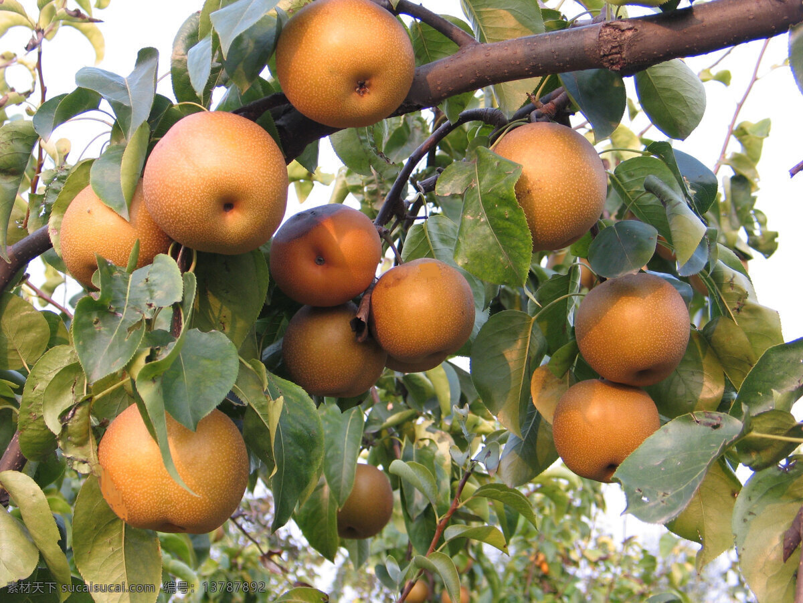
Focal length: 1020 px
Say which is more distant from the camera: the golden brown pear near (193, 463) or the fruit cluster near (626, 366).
the fruit cluster

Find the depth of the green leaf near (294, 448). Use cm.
59 centimetres

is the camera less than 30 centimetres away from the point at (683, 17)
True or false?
false

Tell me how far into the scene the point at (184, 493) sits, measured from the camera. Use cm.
55 centimetres

